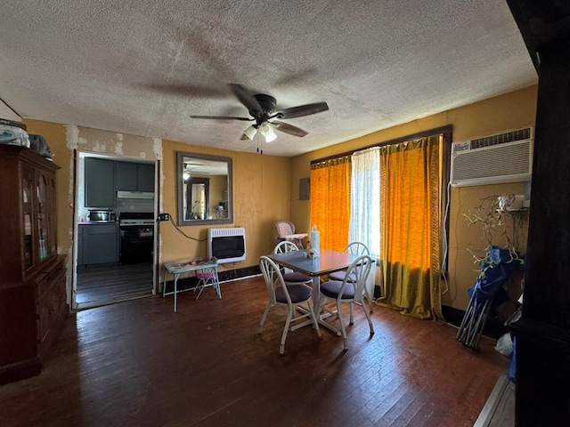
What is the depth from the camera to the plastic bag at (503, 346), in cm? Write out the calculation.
Edge pixels: (506, 333), (506, 357)
Actual size across the line of sight ≈ 20.4 cm
Apparent size = 357 - 333 = 24 px
Focal length ≈ 240 px
Depth = focal length * actual size / apparent size = 240 * 20.4 / 24 = 204.0 cm
